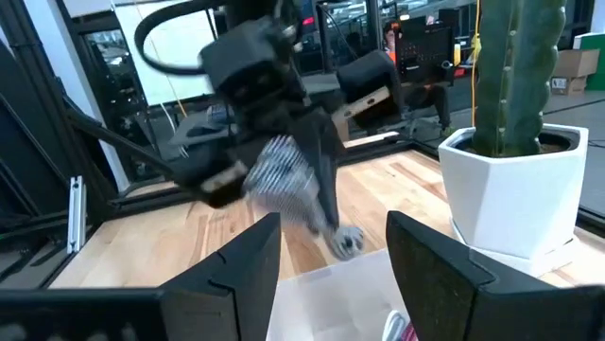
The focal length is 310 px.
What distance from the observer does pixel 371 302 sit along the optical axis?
0.32m

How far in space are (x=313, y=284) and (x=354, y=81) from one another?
19.5 cm

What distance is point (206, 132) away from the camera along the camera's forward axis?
3.425 ft

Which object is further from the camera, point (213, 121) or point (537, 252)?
point (213, 121)

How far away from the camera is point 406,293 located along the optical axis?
89mm

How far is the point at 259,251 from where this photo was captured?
74 mm

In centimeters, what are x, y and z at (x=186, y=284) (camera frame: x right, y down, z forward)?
(-2.3, 2.2, 5.8)

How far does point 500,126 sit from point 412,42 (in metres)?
2.23

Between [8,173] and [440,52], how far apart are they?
3364mm

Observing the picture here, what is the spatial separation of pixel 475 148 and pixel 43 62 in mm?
733

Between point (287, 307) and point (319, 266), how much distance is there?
0.12m

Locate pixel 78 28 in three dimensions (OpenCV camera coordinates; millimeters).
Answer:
(-2289, -1415, 3030)

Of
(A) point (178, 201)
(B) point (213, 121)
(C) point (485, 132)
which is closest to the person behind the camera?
(C) point (485, 132)

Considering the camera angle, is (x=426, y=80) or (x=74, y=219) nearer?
(x=74, y=219)

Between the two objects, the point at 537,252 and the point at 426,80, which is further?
the point at 426,80

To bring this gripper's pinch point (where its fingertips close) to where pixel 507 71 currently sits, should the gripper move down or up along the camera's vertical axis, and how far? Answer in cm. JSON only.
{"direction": "up", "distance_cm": 11.6}

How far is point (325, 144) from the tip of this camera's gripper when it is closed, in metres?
0.13

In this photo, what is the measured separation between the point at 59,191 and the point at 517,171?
3.30m

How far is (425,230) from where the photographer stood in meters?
0.09

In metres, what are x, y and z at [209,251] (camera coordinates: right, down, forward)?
(-0.158, 0.129, 0.491)

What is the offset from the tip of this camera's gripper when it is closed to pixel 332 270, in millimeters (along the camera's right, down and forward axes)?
(14, 81, 198)

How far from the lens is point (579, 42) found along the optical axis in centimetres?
428.8

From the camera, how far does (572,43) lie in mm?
4540

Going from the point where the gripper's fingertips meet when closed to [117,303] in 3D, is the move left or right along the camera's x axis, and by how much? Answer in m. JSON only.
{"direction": "left", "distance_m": 0.032}

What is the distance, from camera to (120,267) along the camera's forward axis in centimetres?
48.4

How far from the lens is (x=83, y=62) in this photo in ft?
10.05

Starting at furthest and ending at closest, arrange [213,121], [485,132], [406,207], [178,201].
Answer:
1. [213,121]
2. [178,201]
3. [406,207]
4. [485,132]
